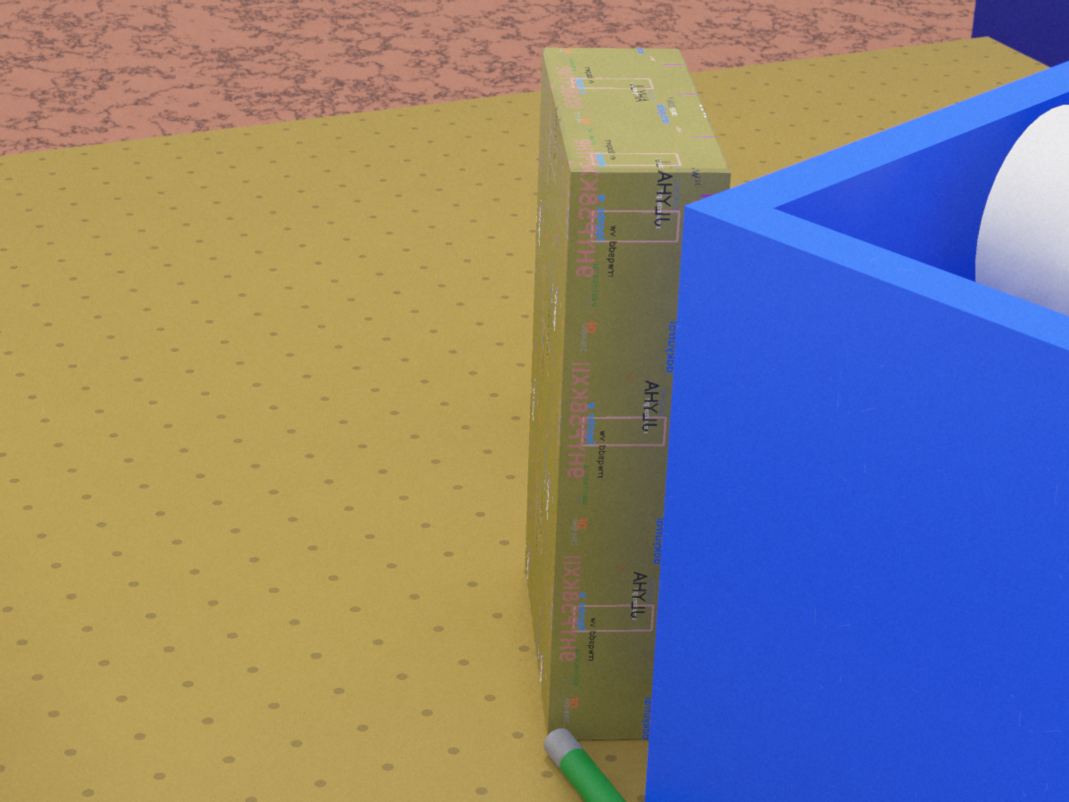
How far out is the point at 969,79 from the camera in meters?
1.100

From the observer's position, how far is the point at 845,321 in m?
0.454

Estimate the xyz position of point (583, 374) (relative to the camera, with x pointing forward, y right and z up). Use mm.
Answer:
(537, 12, 6)

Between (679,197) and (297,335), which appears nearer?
(679,197)

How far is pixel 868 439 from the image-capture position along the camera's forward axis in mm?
460

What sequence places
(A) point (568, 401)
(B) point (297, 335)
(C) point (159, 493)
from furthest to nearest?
(B) point (297, 335), (C) point (159, 493), (A) point (568, 401)

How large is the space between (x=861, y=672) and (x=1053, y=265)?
105 mm

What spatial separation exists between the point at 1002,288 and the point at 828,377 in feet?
0.247

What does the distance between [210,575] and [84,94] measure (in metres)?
3.138

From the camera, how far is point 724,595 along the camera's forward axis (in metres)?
0.506

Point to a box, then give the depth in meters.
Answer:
(607, 370), 0.536 meters

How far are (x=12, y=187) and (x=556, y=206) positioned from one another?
1.459 ft

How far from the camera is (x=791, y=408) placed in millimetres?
473

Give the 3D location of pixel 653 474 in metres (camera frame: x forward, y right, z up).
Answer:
(0.551, 0.030, -0.019)

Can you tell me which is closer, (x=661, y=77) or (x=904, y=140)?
(x=904, y=140)

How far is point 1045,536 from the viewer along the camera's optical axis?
43.4 cm

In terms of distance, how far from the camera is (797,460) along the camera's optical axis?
1.562ft

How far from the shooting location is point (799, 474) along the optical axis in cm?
47.7
